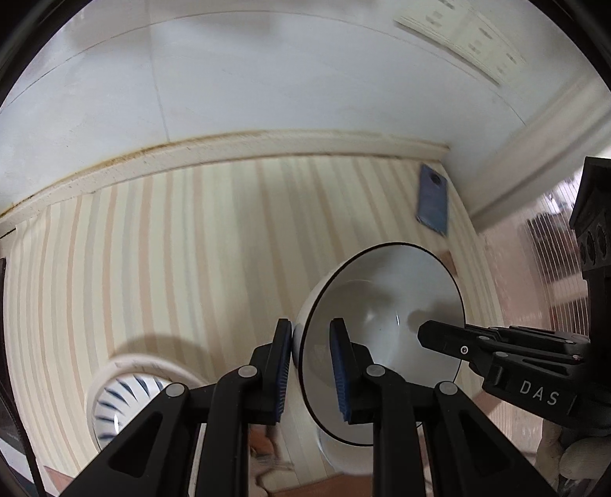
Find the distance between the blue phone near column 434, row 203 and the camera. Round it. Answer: That's 39 cm.
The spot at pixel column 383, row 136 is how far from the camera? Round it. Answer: The spot at pixel column 383, row 136 sits about 37 cm away.
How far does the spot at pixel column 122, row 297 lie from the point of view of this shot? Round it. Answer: Roughly 23 cm from the viewpoint.
